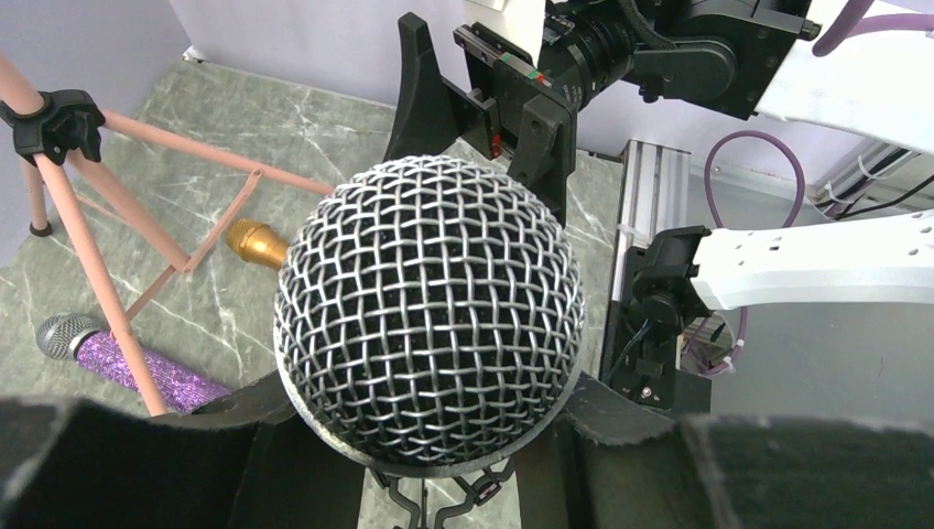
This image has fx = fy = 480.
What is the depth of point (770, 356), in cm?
56.5
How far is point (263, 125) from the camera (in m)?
0.680
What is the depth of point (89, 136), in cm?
33.3
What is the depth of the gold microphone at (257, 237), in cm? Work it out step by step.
Real size ≈ 4.5 cm
Opposite edges: (250, 261), (262, 224)
Size in the image = √((262 − 250)² + (261 − 224)²) = 39 px
Depth = focal length × real size ÷ size in the image = 480 × 4.5 ÷ 39 = 55.4 cm
